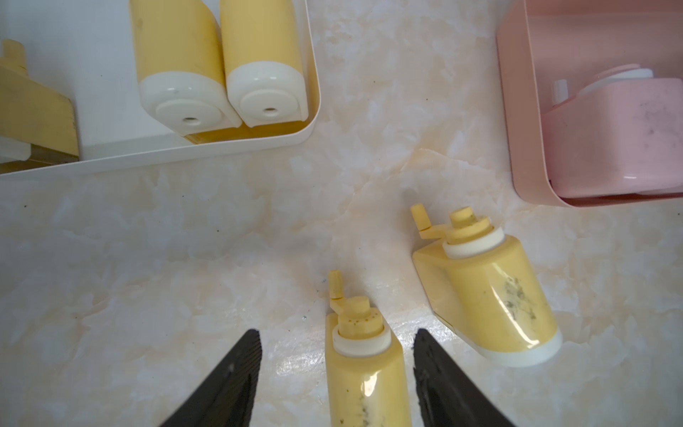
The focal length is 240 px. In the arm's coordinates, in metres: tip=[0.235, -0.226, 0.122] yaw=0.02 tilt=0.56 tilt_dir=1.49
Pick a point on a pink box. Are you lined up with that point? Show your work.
Pink box: pixel (560, 39)
Going straight down, the gripper lands at: (331, 290)
Offset right in the image ~ 0.220 m
Offset up in the image ~ 0.214 m
Image right, in the arm's axes = (cos(yaw), sin(yaw)) = (cos(0.02), sin(0.02)) = (1.000, 0.020)
Image up, in the arm's axes = (-sin(yaw), cos(yaw)) = (-0.020, 1.000)
Move = offset right * image right + offset up * image up = 0.220 * (1.000, 0.020) + 0.214 * (-0.020, 1.000) = (0.216, 0.218) m
Target = tip + move = (0.235, -0.226) + (0.216, 0.218) = (0.451, -0.008) m
Length of the move = sqrt(0.216**2 + 0.218**2) = 0.307 m
Lined up (within 0.02 m)? 0.307 >= 0.02, so no
